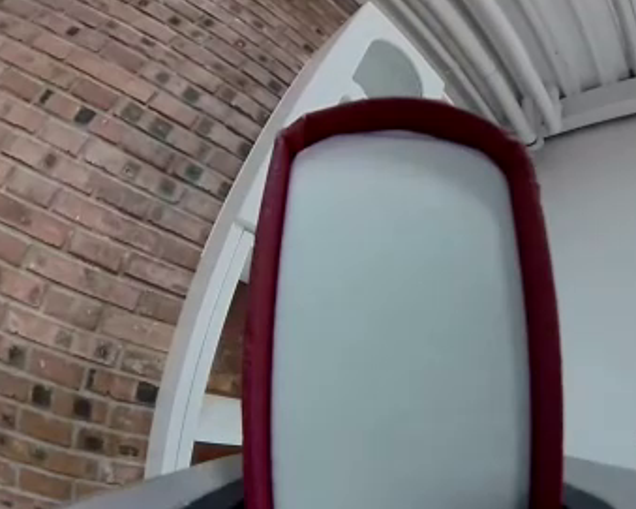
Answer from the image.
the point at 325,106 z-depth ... 466 mm
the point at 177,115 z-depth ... 666 mm
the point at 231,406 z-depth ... 473 mm
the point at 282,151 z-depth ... 82 mm
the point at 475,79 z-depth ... 1234 mm
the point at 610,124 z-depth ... 1068 mm
